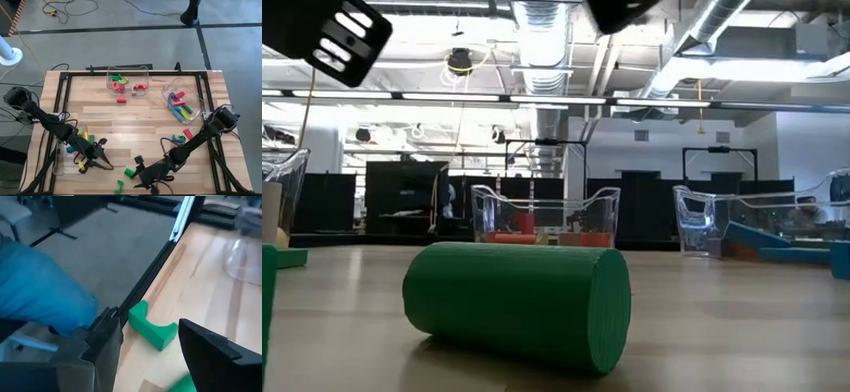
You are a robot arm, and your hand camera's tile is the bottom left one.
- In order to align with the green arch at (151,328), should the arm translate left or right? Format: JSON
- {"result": "right"}
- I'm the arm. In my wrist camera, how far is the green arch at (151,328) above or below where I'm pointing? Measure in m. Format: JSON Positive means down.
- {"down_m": 0.057}
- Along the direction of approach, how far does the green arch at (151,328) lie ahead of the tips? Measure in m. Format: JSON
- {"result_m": 0.092}
